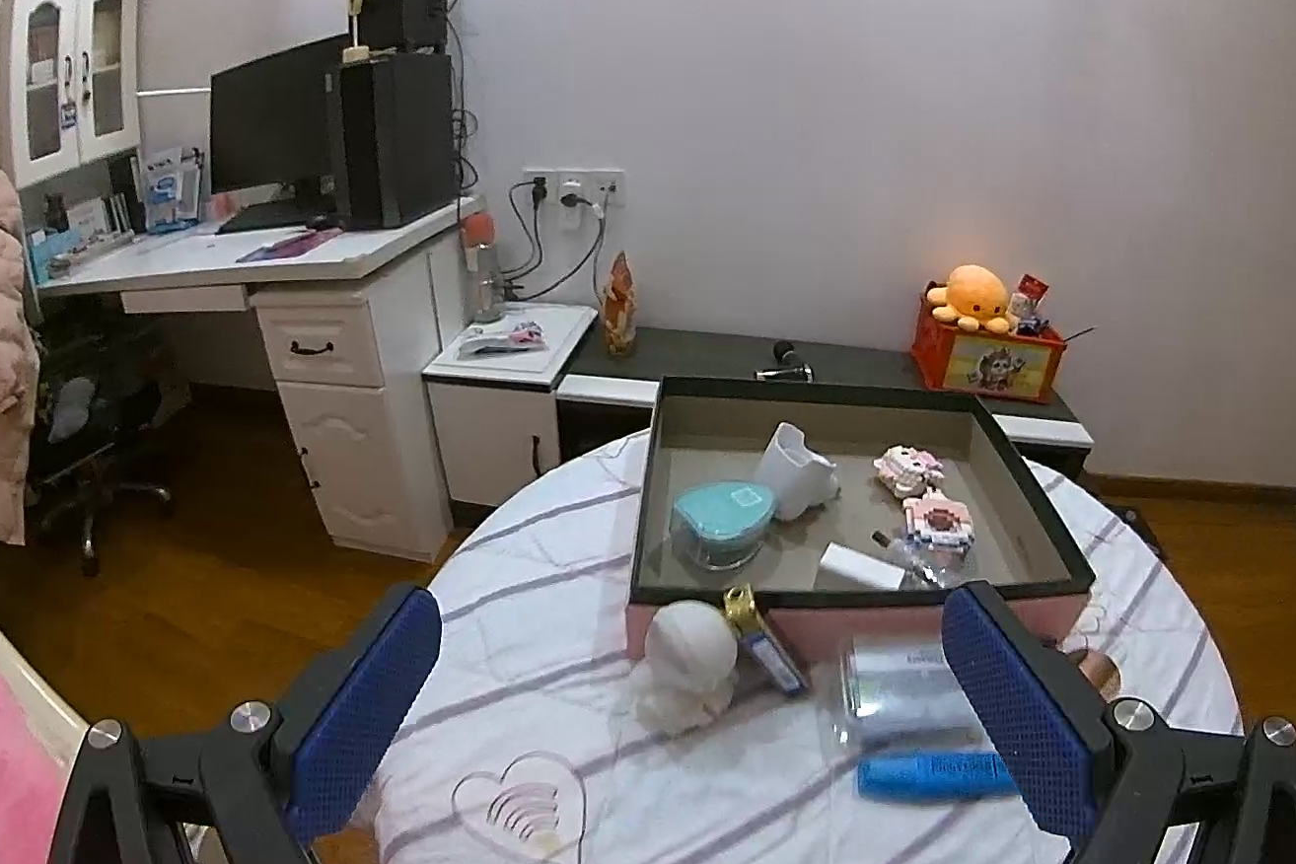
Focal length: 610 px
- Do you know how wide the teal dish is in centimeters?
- 6.3 centimetres
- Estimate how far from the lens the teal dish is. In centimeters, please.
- 37.3 centimetres
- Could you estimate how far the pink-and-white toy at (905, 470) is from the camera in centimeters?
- 44.4 centimetres
